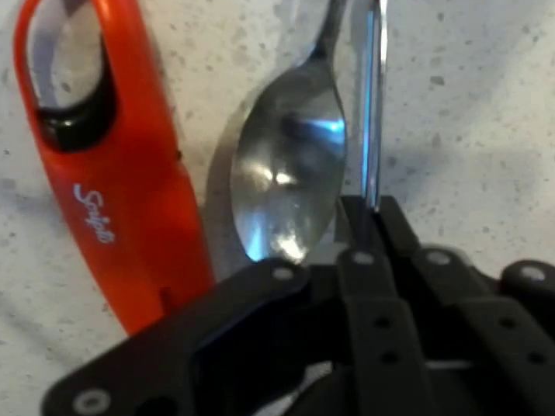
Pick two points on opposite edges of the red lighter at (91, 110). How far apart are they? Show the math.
True size ≈ 3.8 cm
Edge pixels: (30, 129), (163, 90)
Size in pixels = sqrt((163 - 30)^2 + (129 - 90)^2) = 139 px
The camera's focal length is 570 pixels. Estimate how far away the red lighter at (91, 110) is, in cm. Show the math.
Distance from the camera = focal length * true size / size in pixels = 570 * 3.8 / 139 = 15.6 cm
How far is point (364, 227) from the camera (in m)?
0.146
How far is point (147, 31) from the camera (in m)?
0.172
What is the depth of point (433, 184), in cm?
21.7
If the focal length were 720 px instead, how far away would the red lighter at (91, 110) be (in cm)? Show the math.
Distance from the camera = focal length * true size / size in pixels = 720 * 3.8 / 139 = 19.7 cm
